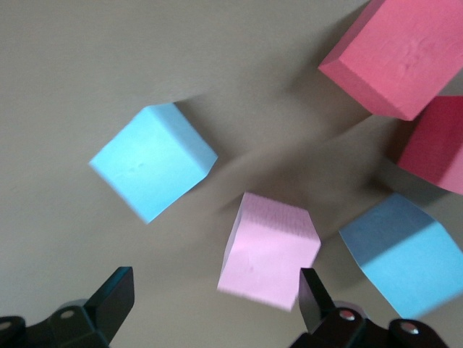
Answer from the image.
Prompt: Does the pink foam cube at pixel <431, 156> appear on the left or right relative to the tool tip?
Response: Right

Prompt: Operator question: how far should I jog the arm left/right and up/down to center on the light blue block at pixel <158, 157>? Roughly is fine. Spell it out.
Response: Left by four centimetres, then up by seven centimetres

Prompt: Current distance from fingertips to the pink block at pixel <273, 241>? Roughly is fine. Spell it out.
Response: Six centimetres

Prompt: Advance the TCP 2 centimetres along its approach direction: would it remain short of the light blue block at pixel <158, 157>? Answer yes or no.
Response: Yes

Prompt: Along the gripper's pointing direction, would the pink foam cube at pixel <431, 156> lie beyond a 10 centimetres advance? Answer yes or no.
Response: No

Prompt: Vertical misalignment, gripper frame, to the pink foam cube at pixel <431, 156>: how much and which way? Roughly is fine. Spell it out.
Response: Up by seven centimetres

